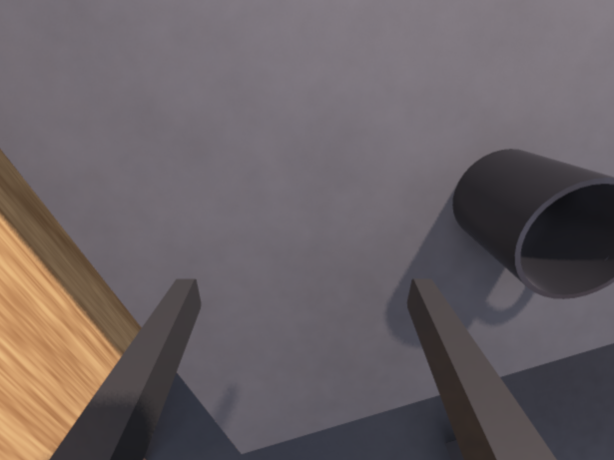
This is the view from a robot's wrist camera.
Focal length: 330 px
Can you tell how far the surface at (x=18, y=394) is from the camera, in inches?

13.7 in

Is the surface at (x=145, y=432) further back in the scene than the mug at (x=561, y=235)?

No

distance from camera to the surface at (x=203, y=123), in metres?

0.230 m

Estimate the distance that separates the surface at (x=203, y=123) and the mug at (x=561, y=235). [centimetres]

26.1 cm

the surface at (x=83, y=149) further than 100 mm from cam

Yes

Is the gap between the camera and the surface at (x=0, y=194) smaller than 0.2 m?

No

